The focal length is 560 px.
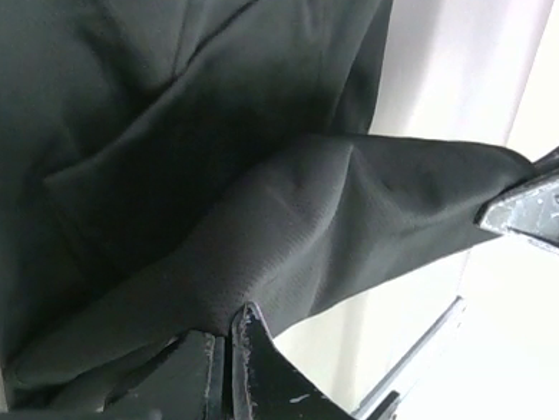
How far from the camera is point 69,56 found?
0.524 feet

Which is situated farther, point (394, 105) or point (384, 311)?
point (384, 311)

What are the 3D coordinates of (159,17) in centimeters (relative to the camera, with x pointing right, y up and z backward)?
(-3.8, 6.1, -17.9)

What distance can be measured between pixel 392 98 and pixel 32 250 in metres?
0.261

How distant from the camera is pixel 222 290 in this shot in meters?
0.143

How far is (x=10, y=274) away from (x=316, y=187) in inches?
4.04

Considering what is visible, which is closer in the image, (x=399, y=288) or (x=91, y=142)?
(x=91, y=142)

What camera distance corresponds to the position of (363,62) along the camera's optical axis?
302 mm

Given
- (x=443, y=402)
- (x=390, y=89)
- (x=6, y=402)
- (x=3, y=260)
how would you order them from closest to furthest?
(x=3, y=260) → (x=6, y=402) → (x=390, y=89) → (x=443, y=402)

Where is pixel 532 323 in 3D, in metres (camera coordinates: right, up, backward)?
(0.344, -0.156, -0.789)

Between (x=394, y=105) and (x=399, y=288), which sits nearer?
(x=394, y=105)

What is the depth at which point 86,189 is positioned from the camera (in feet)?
0.598

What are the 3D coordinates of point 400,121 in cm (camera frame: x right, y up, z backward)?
(8.2, 6.0, -39.6)

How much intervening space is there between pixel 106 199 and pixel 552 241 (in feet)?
0.696

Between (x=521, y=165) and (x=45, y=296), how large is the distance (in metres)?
0.216

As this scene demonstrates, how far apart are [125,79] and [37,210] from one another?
51 millimetres

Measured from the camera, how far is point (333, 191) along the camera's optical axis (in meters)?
0.192

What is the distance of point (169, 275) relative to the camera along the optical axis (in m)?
0.153

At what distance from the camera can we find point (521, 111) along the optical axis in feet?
2.244

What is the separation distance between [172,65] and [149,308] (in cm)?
8.6

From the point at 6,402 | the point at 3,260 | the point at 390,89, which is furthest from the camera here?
the point at 390,89

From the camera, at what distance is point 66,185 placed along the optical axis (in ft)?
0.573

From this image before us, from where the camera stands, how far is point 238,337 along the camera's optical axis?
115 mm
